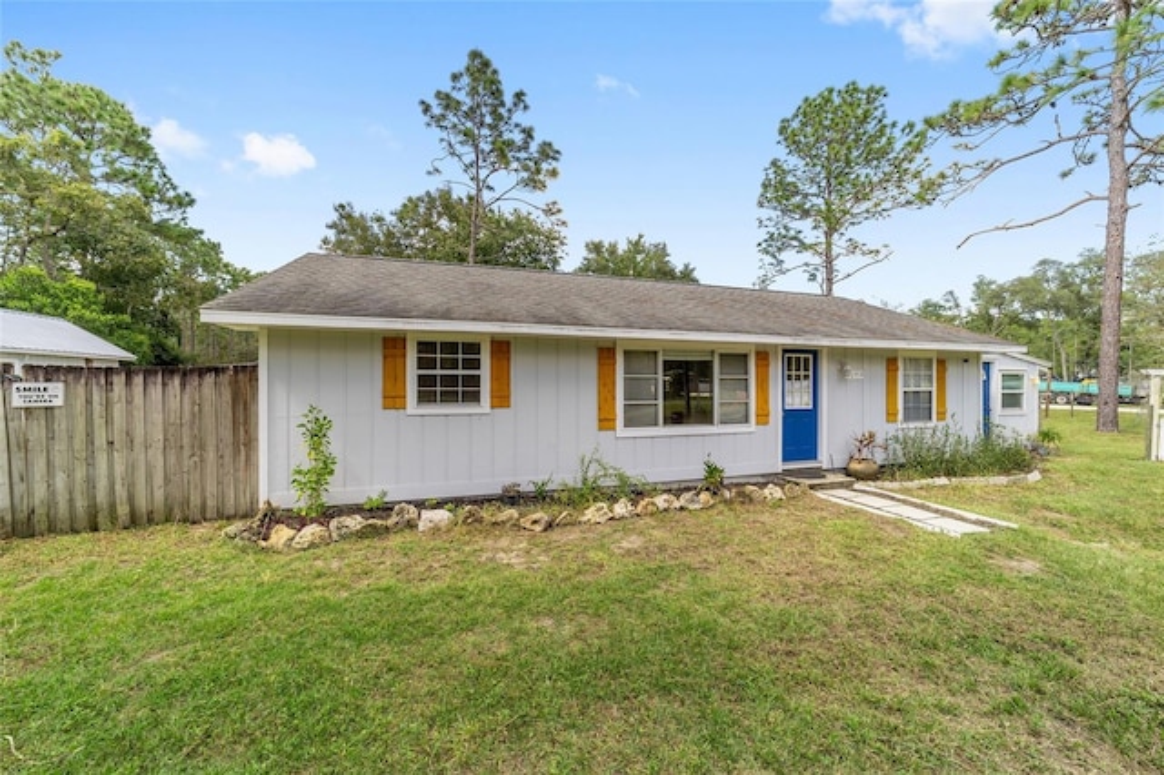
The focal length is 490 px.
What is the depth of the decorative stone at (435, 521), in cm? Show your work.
Opposite edges: (418, 521), (453, 519)
Actual size ≈ 38.2 cm
Size in the image = √((453 - 418)² + (521 - 519)²) = 35 px
Depth = focal length · actual size / size in the image = 490 · 38.2 / 35 = 534.8 cm
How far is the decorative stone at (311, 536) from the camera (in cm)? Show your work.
Opposite edges: (291, 541), (330, 531)
Actual size ≈ 39.2 cm
Size in the image = √((330 - 291)² + (541 - 531)²) = 40 px
Depth = focal length · actual size / size in the image = 490 · 39.2 / 40 = 480.2 cm
